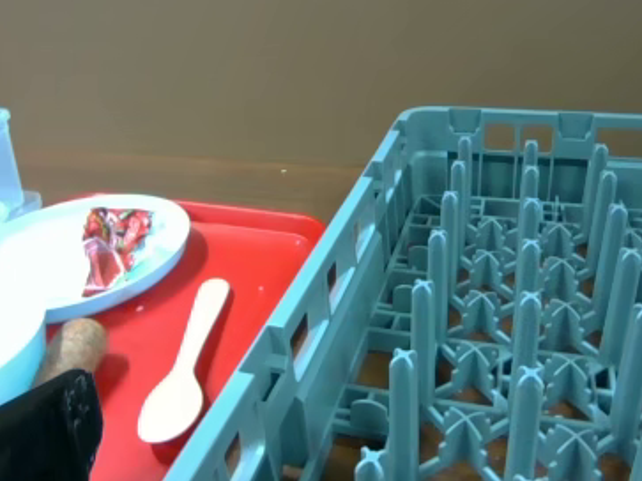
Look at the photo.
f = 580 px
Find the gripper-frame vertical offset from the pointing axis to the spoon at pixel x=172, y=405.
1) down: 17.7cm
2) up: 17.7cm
1
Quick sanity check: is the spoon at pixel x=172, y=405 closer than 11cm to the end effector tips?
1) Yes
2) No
2
